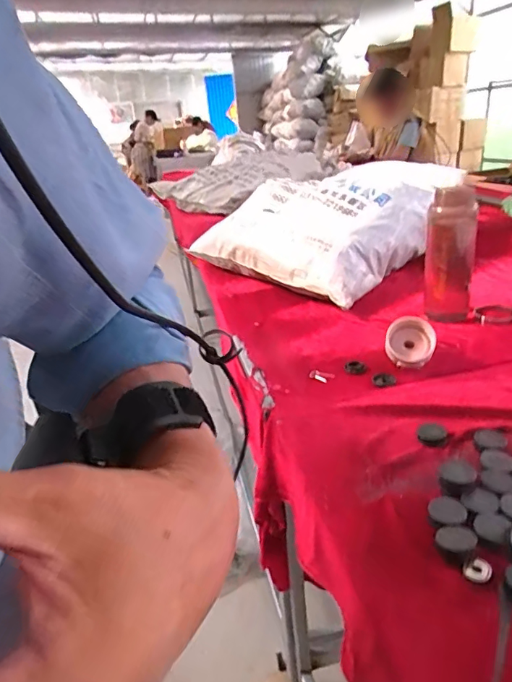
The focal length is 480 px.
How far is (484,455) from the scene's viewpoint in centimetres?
50.6

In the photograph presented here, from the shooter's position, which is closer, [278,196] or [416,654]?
[416,654]

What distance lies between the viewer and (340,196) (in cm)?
106.8

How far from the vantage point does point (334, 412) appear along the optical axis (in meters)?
0.624

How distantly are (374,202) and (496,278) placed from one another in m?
0.313

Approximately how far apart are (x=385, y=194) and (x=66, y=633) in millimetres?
1071

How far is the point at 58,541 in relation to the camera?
0.133 m

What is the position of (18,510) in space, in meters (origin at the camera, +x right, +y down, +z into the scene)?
(-0.065, 0.047, 0.131)

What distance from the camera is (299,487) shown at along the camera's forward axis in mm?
514

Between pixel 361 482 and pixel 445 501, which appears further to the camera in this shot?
pixel 361 482

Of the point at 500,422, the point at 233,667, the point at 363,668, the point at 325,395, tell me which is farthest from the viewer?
the point at 233,667

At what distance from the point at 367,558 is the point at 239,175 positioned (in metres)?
1.977

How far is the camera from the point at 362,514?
461 mm

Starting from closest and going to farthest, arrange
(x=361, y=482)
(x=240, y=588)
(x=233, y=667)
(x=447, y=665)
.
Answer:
(x=447, y=665) < (x=361, y=482) < (x=233, y=667) < (x=240, y=588)

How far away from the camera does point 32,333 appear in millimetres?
209

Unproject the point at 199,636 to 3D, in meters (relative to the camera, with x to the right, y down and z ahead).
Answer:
(-0.133, 0.704, 1.131)

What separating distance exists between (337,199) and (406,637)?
34.77 inches

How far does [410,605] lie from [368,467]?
0.157 metres

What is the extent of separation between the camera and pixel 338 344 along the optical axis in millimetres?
816

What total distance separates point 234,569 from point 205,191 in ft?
5.417

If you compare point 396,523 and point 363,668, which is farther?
point 396,523

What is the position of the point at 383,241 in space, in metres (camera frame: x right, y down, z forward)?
(0.269, -0.210, 1.004)

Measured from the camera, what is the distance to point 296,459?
541mm
